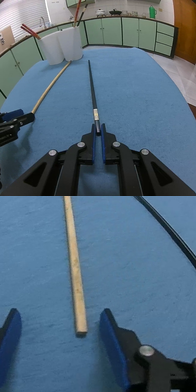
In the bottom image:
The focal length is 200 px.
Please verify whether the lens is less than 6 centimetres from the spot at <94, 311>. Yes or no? no
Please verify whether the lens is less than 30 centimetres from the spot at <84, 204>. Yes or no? yes
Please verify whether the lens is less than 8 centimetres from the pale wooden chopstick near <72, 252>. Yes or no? no
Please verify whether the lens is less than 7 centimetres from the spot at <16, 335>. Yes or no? no
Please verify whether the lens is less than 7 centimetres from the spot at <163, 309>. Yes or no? no
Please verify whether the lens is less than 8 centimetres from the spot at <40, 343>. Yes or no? no
